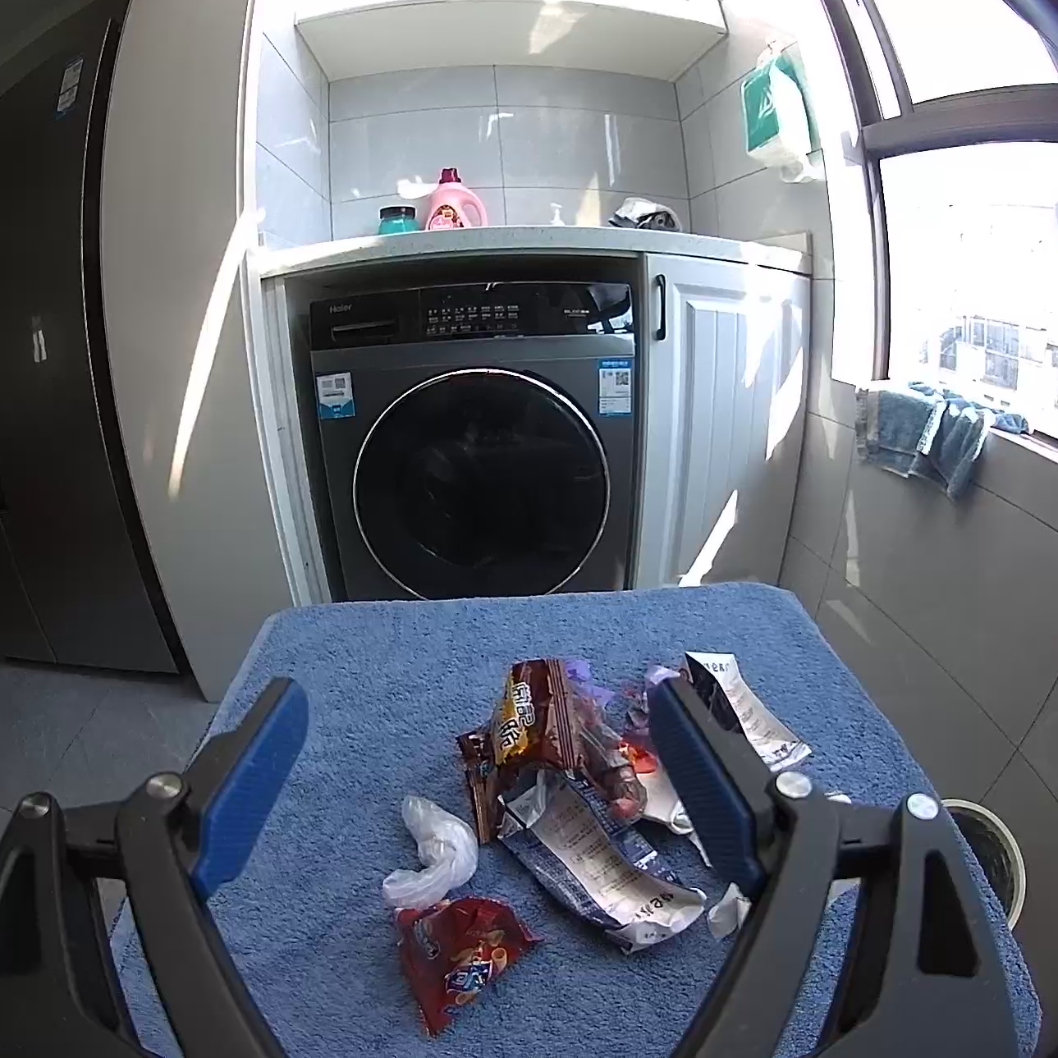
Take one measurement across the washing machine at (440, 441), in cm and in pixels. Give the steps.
Actual size ≈ 59.8 cm
Opposite edges: (321, 446), (636, 433)
Apparent size = √((636 − 321)² + (446 − 433)²) = 315 px
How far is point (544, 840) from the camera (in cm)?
26.9
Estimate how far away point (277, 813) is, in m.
0.298
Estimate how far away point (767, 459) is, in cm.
97.1
